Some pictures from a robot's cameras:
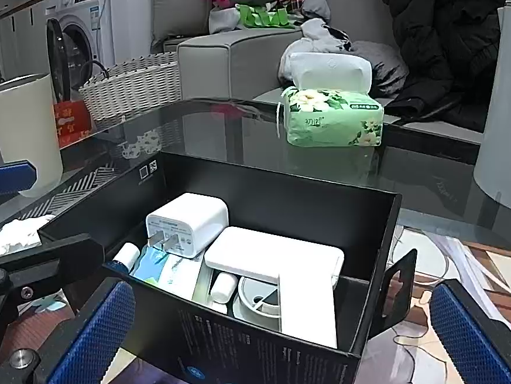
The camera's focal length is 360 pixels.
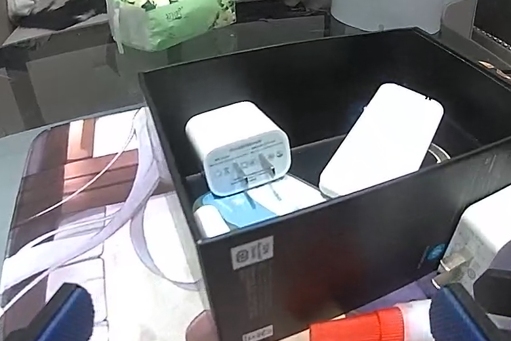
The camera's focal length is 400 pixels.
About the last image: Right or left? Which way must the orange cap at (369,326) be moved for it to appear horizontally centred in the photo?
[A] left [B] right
[A]
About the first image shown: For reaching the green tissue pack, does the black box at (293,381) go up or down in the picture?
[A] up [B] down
[A]
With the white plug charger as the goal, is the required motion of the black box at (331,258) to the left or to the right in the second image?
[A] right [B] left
[B]
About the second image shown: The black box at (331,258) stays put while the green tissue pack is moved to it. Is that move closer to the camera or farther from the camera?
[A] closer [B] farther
[A]
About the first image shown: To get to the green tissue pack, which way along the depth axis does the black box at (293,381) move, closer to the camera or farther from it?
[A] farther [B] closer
[A]
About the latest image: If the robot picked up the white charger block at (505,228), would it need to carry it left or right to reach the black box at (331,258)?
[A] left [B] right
[A]
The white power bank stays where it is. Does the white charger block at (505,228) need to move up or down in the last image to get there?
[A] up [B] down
[A]
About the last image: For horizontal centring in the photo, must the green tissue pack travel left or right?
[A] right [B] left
[A]
